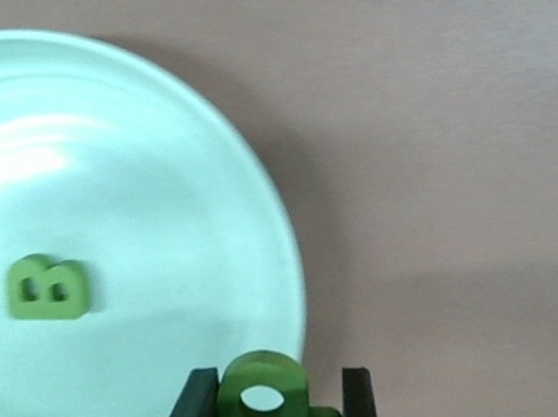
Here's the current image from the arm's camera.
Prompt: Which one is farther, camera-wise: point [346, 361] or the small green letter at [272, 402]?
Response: point [346, 361]

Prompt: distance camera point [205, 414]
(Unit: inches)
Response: about 5.6 inches

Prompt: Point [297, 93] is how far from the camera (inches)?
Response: about 8.9 inches

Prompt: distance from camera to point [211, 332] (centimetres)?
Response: about 24.2 centimetres

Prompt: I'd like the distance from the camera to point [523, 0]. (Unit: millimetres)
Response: about 212 millimetres

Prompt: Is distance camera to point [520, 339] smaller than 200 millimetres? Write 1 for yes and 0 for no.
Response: 0

